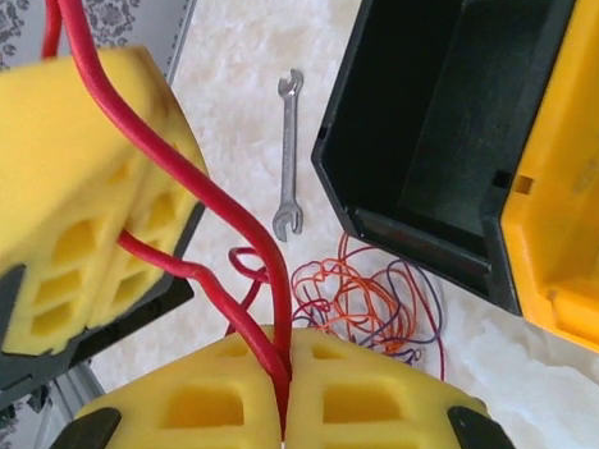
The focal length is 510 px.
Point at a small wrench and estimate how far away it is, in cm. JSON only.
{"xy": [289, 215], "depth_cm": 40.8}
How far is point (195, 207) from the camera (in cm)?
11.2
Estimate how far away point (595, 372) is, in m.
0.228
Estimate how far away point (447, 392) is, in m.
0.067
